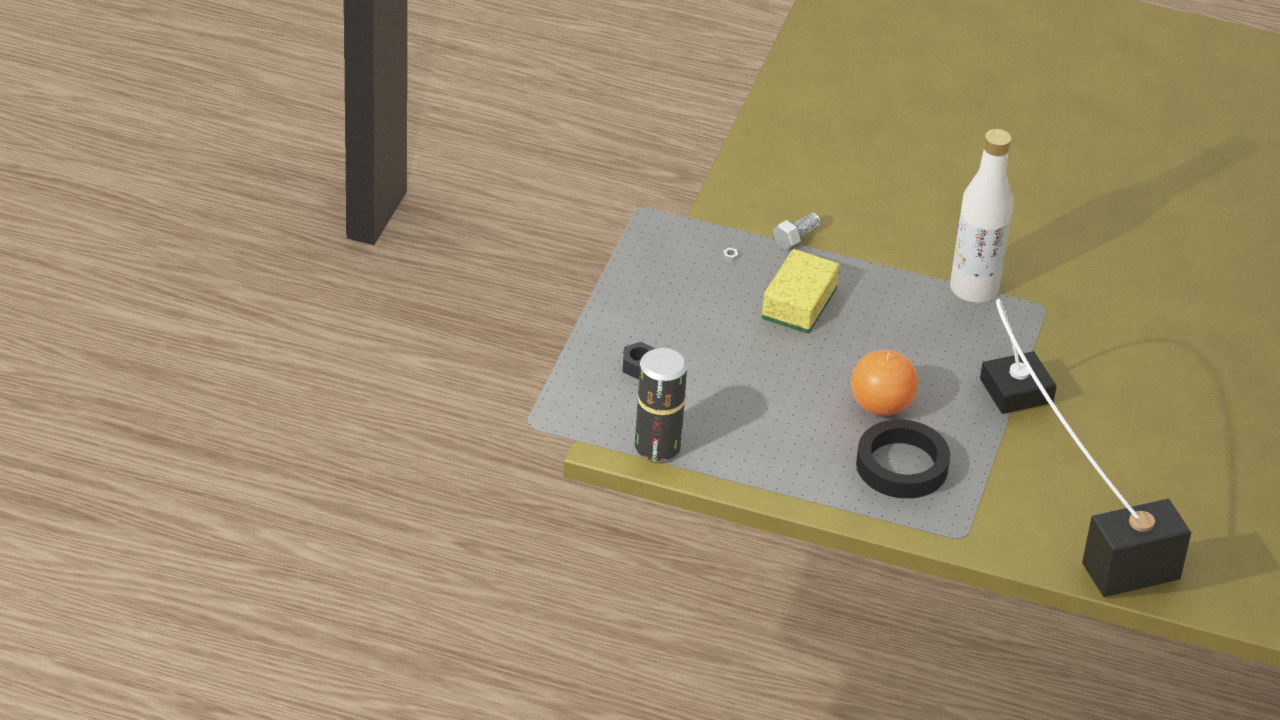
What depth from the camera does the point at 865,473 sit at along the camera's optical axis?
374.1 centimetres

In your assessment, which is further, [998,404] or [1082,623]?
[1082,623]

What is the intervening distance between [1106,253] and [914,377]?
0.403 meters

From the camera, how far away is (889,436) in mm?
3789

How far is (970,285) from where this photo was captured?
3.974 meters

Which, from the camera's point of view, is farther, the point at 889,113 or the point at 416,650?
the point at 416,650

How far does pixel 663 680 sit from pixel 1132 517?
121.1 centimetres

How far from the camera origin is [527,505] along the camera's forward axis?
16.141 ft

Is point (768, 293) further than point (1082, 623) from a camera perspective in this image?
No

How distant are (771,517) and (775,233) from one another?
47.2 centimetres

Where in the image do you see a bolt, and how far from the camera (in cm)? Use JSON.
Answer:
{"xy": [795, 230], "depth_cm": 402.7}

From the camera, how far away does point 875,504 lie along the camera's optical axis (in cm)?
372.3

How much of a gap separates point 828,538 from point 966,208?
18.49 inches

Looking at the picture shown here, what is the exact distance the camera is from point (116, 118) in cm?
555.0

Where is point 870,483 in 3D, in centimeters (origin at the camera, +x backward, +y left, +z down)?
(-374.0, -26.1, 14.0)

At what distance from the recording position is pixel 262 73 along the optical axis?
5.662 metres

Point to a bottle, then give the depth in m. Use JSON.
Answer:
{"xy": [984, 224], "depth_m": 3.908}

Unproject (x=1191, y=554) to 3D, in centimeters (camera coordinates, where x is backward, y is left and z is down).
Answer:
(-369.2, -61.7, 21.8)

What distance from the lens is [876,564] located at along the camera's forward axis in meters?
4.866
